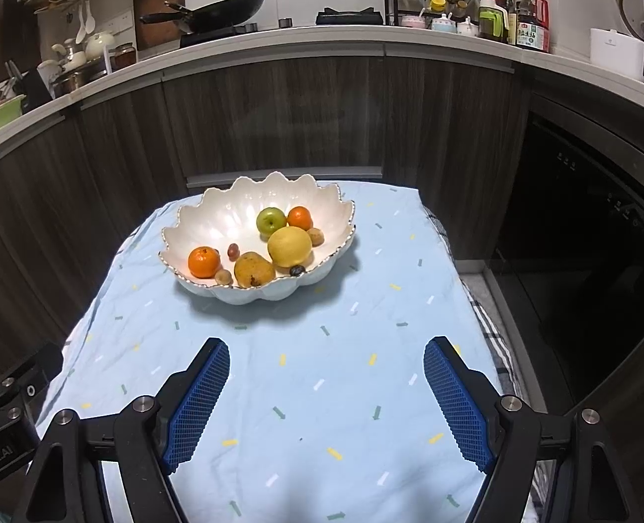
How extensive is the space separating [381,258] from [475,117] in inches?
21.87

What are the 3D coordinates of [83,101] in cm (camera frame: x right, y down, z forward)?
(-75.9, -50.3, 65.4)

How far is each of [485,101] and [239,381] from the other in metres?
0.83

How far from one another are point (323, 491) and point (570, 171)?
73.0 cm

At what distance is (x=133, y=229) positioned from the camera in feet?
3.23

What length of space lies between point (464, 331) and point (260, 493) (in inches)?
10.84

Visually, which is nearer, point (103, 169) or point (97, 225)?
point (103, 169)

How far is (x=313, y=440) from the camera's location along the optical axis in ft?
0.82

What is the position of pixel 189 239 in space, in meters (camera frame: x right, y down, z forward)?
(-0.210, -0.035, 0.454)

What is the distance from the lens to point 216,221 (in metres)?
0.50

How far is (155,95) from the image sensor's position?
67.3cm

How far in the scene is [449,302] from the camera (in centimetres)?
35.9

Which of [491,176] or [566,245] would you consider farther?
[491,176]

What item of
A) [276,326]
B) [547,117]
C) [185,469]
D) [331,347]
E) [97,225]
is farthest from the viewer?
[97,225]

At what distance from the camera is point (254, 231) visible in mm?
508

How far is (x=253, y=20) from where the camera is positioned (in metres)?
0.96

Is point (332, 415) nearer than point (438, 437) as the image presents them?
No

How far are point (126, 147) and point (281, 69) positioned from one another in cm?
54.3

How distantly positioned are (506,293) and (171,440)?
1003 millimetres

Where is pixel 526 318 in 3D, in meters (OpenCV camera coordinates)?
(0.581, 0.165, 0.726)

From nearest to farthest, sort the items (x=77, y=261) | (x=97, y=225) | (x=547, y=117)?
1. (x=547, y=117)
2. (x=77, y=261)
3. (x=97, y=225)

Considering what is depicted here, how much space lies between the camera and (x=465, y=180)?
80.9 cm

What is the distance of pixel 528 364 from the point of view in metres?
0.69
